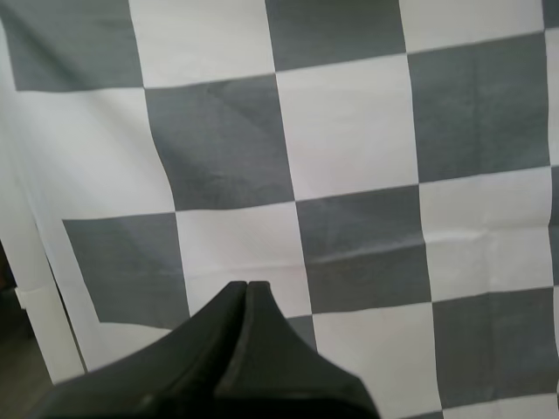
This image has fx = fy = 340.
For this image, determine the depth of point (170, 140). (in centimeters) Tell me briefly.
I'd estimate 41.9 cm.
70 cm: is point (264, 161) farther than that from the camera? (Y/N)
N
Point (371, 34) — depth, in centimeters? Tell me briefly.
40.2 cm from the camera.
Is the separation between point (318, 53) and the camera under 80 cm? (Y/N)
Y
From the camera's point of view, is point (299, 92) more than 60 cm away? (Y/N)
N
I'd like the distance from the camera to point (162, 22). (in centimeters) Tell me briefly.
Point (162, 22) sits about 39.8 cm away.
